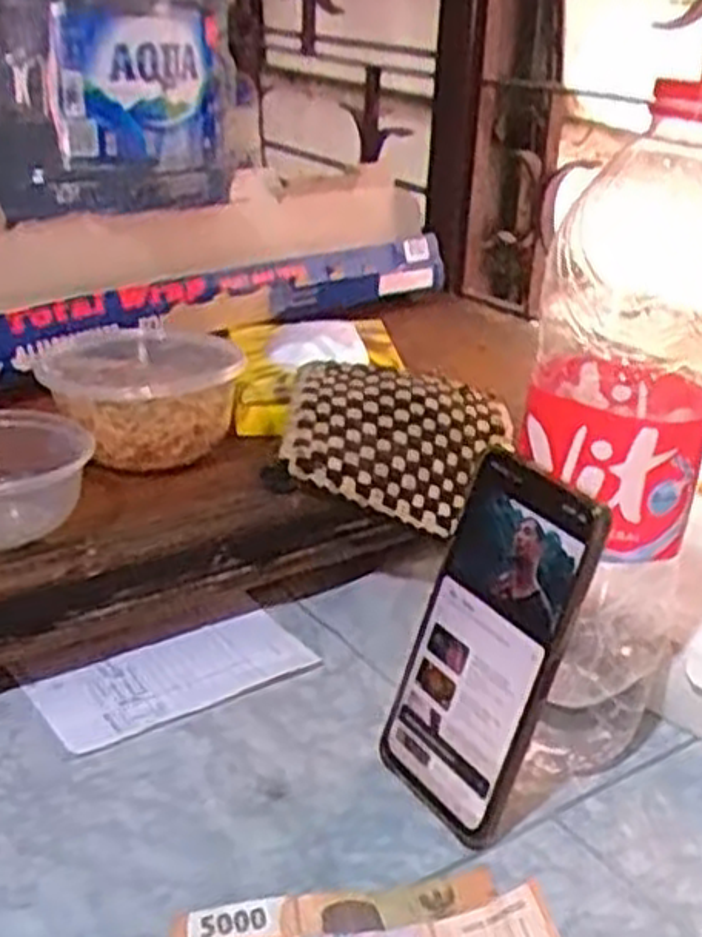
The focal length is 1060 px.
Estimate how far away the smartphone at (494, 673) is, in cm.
48.1
